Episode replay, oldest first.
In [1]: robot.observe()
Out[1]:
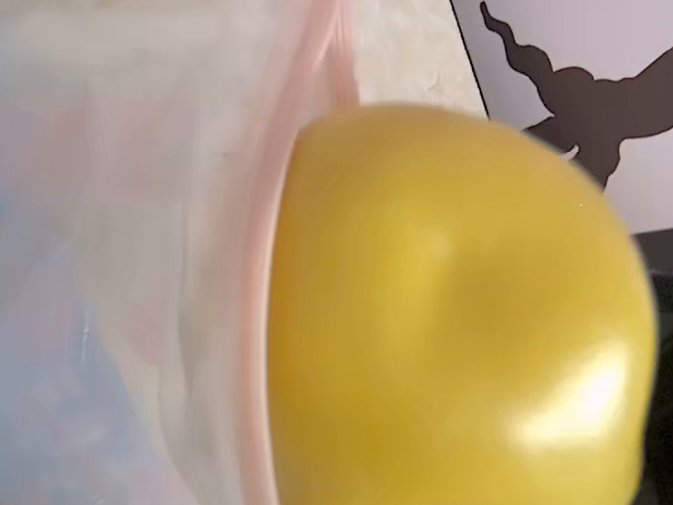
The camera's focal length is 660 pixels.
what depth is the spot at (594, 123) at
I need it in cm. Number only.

60.8

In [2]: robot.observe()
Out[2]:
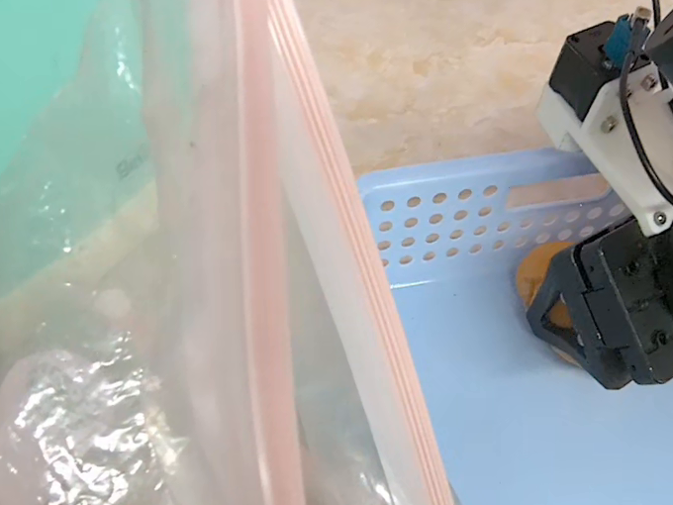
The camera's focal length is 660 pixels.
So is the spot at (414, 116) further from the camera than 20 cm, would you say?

Yep.

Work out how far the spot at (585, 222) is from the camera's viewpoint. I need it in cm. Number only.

40.8

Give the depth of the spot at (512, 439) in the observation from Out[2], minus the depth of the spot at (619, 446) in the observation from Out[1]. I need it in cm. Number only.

26.6

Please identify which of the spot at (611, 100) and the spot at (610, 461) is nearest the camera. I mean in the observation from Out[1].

spot at (610, 461)

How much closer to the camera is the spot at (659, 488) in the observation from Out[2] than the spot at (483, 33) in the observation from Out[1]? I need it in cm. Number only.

30.9

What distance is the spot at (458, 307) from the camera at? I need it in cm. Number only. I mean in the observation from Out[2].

40.4

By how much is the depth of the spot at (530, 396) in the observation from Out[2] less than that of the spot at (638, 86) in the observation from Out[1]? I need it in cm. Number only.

21.0

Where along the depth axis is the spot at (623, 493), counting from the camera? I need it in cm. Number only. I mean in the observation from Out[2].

33.8

